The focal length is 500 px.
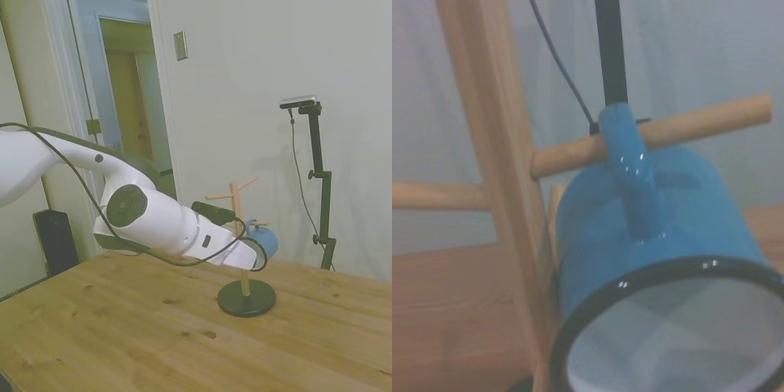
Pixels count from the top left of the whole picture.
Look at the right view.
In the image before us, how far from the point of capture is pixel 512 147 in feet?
0.52

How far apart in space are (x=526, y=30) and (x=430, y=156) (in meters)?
0.25

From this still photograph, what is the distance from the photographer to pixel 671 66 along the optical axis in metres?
0.72

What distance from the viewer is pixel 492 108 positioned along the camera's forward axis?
15.1 centimetres

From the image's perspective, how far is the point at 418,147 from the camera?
2.523 feet

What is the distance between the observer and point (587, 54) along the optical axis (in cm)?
70.6

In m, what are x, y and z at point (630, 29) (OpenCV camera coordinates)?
(0.058, -0.230, 0.694)

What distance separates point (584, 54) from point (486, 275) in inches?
15.04

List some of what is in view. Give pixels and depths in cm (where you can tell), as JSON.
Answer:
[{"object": "peg", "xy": [703, 120], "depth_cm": 15.9}, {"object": "mug", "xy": [661, 237]}]

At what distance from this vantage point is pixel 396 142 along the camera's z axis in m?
0.76

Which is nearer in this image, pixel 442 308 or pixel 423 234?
pixel 442 308

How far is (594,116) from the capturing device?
0.75 meters

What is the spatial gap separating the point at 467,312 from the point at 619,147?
310 millimetres

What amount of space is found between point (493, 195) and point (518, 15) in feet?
1.85

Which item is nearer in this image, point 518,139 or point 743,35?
point 518,139

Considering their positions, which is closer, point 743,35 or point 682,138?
point 682,138

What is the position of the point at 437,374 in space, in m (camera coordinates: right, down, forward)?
(-0.110, 0.131, 0.371)

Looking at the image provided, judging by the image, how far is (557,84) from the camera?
724 mm
